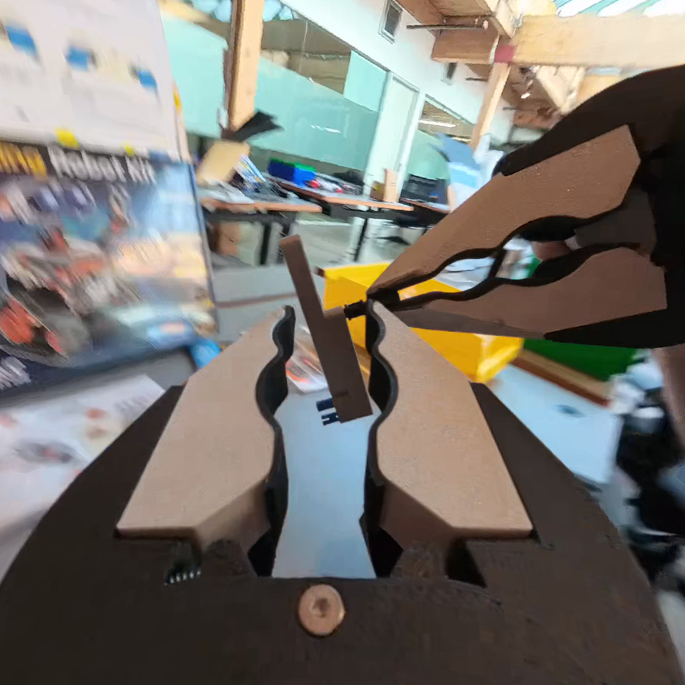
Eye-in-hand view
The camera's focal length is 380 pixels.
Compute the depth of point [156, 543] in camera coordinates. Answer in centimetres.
6.1
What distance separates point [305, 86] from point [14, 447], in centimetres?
576.2
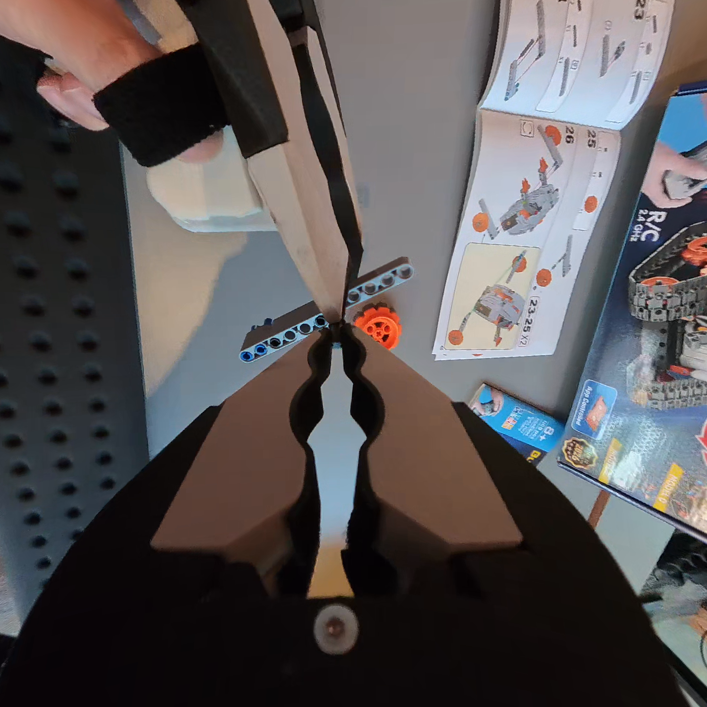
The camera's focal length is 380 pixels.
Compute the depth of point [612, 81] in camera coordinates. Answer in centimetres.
27.0
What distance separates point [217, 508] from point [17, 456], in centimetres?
25.9
